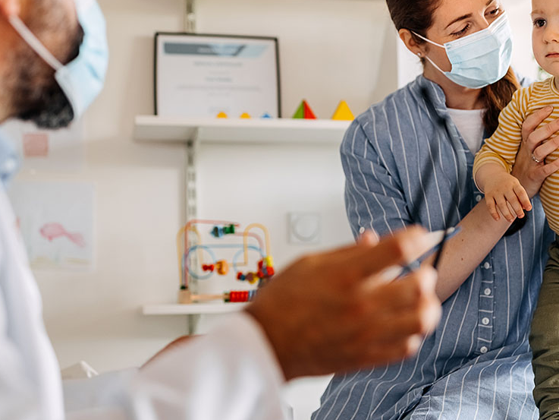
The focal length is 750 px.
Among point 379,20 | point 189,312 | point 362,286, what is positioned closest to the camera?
point 362,286

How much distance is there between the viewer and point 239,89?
2446mm

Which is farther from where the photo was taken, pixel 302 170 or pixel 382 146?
pixel 302 170

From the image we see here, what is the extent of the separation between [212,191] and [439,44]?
3.65ft

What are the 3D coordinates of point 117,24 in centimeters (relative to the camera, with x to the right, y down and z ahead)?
(-52, -60, 246)

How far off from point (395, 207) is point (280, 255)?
41.4 inches

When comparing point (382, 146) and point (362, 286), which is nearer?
point (362, 286)

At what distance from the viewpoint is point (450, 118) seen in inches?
60.7

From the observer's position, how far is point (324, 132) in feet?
7.62

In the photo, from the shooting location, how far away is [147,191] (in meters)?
2.43

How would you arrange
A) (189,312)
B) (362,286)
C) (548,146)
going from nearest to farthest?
(362,286)
(548,146)
(189,312)

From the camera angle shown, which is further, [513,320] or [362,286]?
[513,320]

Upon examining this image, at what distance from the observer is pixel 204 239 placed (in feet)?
7.97

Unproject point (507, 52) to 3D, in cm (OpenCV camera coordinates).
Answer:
(46, -32, 151)

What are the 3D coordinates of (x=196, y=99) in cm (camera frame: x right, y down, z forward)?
(-27, -35, 242)

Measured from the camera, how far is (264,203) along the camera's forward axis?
2.48 metres

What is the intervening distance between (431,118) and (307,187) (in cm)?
102

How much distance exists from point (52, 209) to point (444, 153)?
54.0 inches

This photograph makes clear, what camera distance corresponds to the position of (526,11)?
2.64m

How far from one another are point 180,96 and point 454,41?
3.72 ft

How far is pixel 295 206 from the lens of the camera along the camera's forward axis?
8.21ft

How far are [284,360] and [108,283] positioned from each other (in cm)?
189

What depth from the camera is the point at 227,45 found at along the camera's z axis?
8.08 ft
